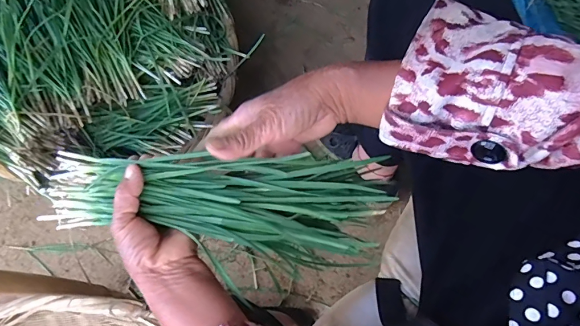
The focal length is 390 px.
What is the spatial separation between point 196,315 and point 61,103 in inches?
16.83

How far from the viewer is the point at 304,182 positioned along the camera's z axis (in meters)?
0.349

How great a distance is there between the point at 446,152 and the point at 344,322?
249mm

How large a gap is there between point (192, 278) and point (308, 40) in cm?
72.8

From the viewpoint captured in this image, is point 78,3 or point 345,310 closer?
point 345,310

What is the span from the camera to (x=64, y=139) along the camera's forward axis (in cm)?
59.7

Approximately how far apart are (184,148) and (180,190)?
1.007ft

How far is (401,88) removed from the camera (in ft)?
1.025

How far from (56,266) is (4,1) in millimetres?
491

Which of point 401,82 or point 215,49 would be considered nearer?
point 401,82

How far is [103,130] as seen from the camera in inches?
24.47

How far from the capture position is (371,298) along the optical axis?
0.469 m

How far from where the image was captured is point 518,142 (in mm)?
297

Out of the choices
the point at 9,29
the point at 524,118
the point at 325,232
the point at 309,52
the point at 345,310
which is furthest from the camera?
the point at 309,52

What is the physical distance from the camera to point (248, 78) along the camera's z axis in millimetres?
908

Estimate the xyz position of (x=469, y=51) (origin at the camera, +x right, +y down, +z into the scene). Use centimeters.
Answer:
(14.5, -9.0, 31.1)

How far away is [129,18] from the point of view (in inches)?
25.17

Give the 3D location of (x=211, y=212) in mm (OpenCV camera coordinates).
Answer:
(-71, 44, 348)

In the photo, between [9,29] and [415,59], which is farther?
[9,29]

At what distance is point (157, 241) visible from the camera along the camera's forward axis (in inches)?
13.90

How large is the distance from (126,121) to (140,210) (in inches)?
11.77

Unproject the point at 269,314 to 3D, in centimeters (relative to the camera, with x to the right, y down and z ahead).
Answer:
(-3.2, 23.3, 59.2)

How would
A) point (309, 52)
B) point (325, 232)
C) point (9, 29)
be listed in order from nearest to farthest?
point (325, 232)
point (9, 29)
point (309, 52)
